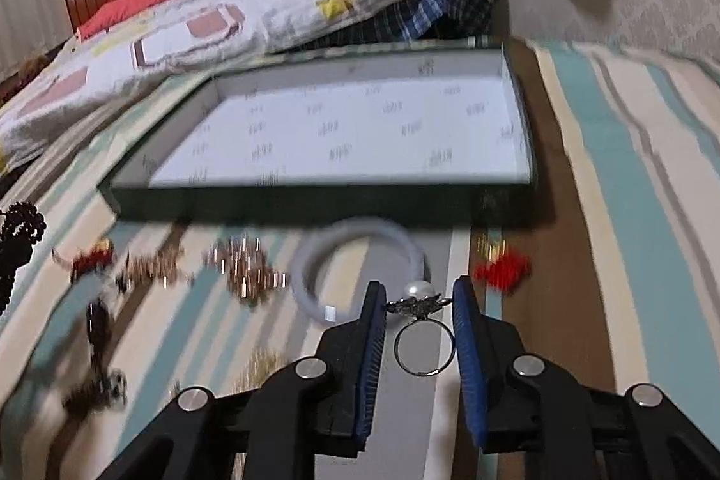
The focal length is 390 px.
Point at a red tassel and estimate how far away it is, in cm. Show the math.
Pixel: (505, 273)
Edges: (488, 284), (519, 253)
Apparent span = sqrt((519 - 488)^2 + (284 - 253)^2) = 44 px
Physical span: about 2.2 cm
Depth = focal length * physical span / apparent span = 390 * 2.2 / 44 = 19.5 cm
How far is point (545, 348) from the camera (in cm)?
15.9
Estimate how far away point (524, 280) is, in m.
0.189
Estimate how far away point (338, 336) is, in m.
0.089
